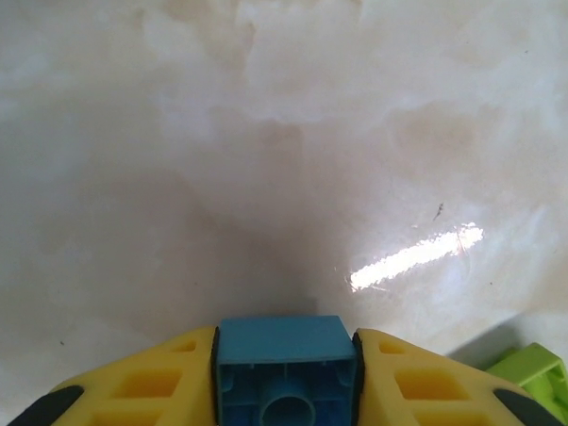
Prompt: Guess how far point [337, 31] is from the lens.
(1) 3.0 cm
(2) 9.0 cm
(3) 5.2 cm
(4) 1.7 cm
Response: 2

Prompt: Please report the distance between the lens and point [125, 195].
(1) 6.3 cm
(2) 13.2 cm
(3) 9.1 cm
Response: 3

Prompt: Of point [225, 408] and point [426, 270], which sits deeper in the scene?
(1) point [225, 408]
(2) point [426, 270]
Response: 2

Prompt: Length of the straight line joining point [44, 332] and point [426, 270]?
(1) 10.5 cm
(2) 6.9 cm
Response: 1

